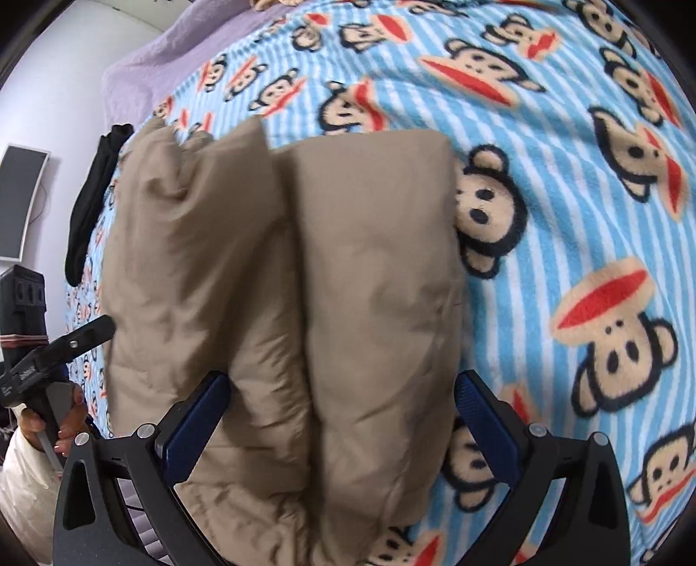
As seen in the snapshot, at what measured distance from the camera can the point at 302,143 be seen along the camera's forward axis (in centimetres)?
10.7

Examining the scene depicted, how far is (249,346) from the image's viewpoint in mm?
102

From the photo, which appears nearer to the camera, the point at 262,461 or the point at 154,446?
the point at 154,446

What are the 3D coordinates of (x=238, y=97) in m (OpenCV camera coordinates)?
(-0.136, -0.260, 0.261)

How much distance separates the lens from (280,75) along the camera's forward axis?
23.4cm

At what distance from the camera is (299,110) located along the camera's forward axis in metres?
0.208

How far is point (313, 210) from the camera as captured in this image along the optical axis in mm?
98

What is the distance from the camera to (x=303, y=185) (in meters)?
0.101

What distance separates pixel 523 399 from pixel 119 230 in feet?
0.740

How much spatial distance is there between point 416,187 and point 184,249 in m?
0.083

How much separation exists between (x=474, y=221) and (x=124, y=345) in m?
0.226

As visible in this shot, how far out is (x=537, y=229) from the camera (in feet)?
0.379

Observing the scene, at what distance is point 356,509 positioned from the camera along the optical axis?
9.5 centimetres

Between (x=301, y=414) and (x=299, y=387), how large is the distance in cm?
1.3

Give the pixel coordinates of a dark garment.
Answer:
(96, 196)

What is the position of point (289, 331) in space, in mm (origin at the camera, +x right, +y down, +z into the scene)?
(-21, 14, 105)

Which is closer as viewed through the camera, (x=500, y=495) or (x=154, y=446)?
(x=154, y=446)

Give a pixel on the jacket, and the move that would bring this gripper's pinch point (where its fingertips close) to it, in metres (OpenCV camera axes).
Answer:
(283, 283), offset (-0.024, -0.041, -0.027)

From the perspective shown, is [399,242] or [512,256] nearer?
[399,242]
